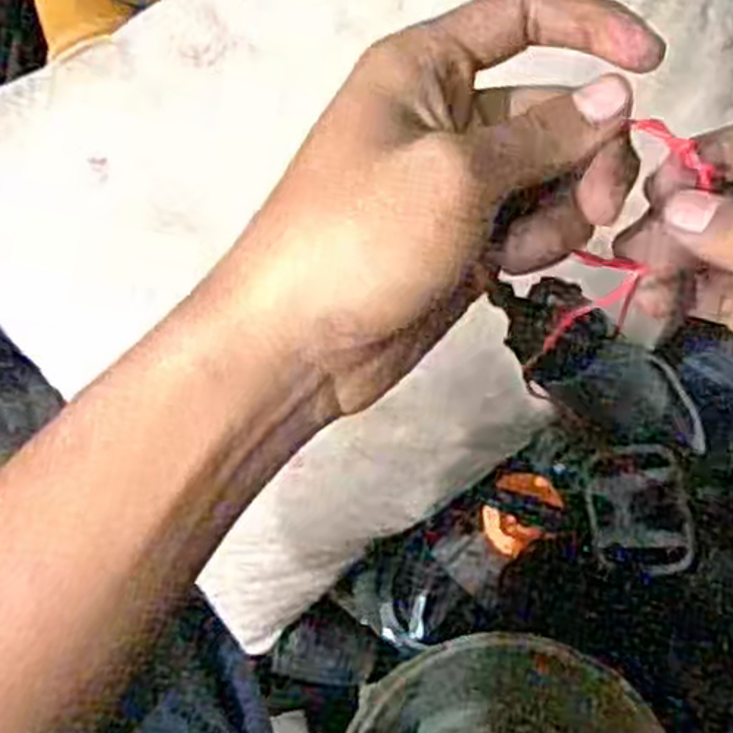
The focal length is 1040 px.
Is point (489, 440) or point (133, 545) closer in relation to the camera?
point (133, 545)

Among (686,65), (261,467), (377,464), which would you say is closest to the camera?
(261,467)

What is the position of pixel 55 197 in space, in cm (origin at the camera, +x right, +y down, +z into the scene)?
(-17.7, -9.7, 60.7)

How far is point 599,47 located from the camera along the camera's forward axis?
28.7 cm

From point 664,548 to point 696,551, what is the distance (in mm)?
22

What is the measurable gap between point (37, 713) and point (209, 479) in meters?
0.071

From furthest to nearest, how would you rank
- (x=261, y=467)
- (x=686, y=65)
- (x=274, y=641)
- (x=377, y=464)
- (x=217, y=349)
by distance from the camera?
(x=274, y=641)
(x=377, y=464)
(x=686, y=65)
(x=261, y=467)
(x=217, y=349)

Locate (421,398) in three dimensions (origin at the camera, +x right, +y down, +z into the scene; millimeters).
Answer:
(33, 18, 615)

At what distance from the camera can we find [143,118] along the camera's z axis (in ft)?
1.946

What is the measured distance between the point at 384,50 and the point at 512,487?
513 mm

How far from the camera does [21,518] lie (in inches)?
10.82

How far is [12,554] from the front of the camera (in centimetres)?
27.4

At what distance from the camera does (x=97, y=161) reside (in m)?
0.599

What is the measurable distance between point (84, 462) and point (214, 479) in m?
0.033

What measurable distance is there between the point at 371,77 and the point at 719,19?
38.2 centimetres

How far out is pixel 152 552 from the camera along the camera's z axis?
0.282m

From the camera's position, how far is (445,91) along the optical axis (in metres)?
0.287

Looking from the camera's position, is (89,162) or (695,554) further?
(695,554)

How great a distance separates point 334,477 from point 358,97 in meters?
0.379

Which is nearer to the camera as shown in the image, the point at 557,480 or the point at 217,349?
the point at 217,349

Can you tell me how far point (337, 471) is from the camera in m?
0.628

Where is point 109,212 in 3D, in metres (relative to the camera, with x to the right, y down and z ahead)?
(-0.145, -0.088, 0.600)

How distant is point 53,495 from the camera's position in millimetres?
275
